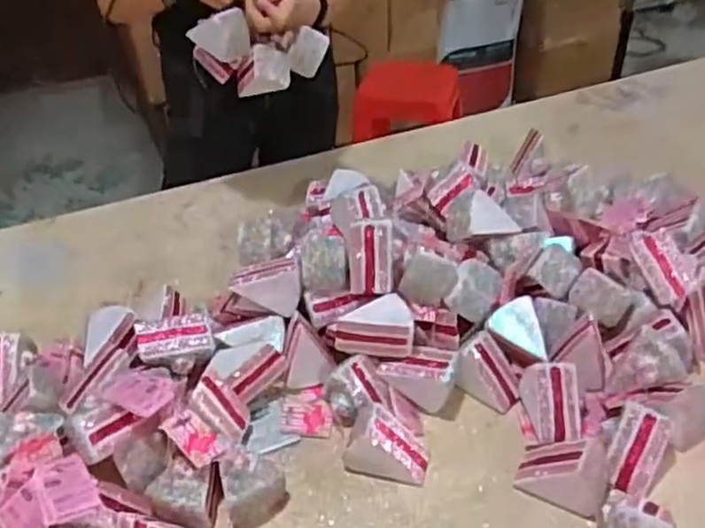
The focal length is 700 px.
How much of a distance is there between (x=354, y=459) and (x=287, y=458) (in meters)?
0.08

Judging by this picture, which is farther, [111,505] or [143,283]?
[143,283]

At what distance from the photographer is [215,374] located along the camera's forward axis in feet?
2.58

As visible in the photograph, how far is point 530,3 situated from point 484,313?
2171 millimetres

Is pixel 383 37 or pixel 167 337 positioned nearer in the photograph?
pixel 167 337

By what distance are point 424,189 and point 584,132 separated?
532mm

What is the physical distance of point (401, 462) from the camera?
2.447 feet

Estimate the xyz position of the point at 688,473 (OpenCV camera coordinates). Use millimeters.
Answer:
(352, 219, 734)

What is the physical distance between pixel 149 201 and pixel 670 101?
102.1cm

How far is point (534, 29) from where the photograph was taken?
272.2cm

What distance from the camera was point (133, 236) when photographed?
3.679ft

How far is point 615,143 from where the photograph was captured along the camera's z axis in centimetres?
130.1

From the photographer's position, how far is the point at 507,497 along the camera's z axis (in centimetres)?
73.2

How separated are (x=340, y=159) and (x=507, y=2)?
1660mm

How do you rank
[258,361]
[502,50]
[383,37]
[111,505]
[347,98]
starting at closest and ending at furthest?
[111,505] < [258,361] < [347,98] < [383,37] < [502,50]

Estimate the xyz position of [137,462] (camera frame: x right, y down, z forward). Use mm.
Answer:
(-223, 206, 729)

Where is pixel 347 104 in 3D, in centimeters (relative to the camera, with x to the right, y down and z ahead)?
(-1.5, -50.7, 222.4)

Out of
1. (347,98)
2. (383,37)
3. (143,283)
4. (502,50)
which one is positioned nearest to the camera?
(143,283)

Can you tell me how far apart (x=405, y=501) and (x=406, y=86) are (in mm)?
1682

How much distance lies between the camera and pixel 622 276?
0.90 metres

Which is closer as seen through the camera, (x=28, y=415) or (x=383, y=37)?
(x=28, y=415)

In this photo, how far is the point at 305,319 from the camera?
86.1 cm

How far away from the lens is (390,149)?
129.5cm
